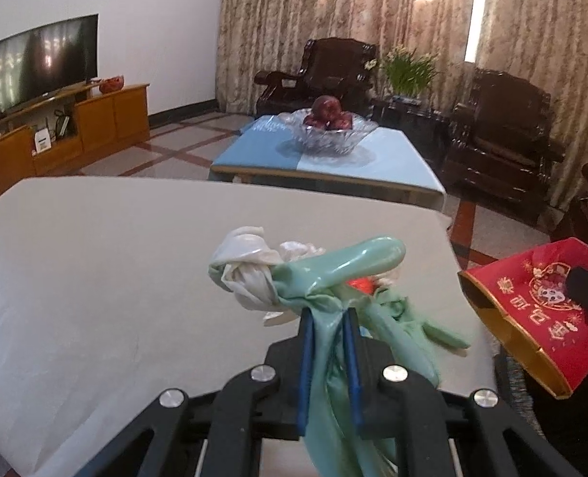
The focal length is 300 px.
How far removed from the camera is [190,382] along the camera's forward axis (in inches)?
9.68

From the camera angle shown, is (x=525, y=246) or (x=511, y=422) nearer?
(x=511, y=422)

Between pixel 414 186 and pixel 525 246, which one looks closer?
pixel 414 186

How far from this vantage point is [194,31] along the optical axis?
2.87 m

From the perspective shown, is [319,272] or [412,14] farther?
[412,14]

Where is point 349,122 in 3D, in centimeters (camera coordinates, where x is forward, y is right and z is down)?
(75.5, 14.6, -31.7)

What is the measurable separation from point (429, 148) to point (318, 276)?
2205 millimetres

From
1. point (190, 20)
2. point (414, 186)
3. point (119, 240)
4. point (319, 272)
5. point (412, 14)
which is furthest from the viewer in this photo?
point (190, 20)

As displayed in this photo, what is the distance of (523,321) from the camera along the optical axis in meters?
0.11

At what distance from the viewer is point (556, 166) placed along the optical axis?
5.830ft

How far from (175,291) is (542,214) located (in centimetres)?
249.6

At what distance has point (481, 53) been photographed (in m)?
1.81

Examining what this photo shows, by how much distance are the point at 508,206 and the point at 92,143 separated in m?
3.45

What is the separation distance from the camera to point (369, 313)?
120 mm

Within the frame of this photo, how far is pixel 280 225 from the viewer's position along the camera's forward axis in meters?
0.47

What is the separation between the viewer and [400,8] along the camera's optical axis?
1969mm

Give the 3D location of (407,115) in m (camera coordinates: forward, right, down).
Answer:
(1.971, 0.832, -0.938)

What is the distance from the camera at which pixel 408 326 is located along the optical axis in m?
0.29

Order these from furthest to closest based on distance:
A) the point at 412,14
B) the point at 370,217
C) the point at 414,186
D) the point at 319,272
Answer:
the point at 412,14, the point at 414,186, the point at 370,217, the point at 319,272

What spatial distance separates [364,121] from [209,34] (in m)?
3.52

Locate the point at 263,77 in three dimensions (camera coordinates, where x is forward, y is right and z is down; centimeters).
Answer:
(225.9, -29.3, -136.8)

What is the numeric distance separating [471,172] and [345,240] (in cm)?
171.8
